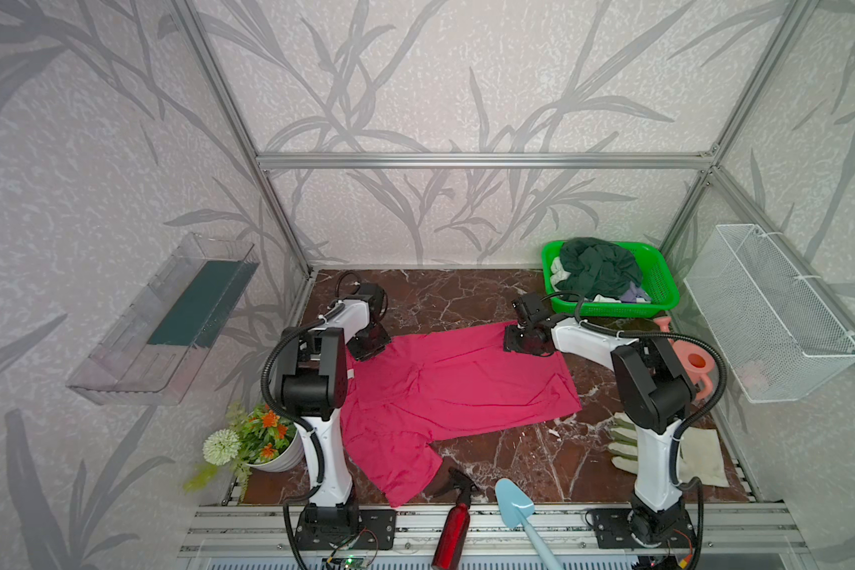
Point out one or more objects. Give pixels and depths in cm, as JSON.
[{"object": "dark green t-shirt", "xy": [596, 266], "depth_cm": 106.5}]
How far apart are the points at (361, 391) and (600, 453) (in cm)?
60.1
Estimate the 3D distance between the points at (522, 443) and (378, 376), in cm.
40.4
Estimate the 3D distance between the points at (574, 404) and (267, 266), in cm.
93.6
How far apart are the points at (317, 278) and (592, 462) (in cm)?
97.7
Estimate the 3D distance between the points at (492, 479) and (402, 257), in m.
0.76
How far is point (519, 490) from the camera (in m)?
0.79
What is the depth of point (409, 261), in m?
1.27
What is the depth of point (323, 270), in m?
1.26
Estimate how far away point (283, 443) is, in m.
0.74
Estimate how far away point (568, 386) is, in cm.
95.4
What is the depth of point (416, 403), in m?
0.93
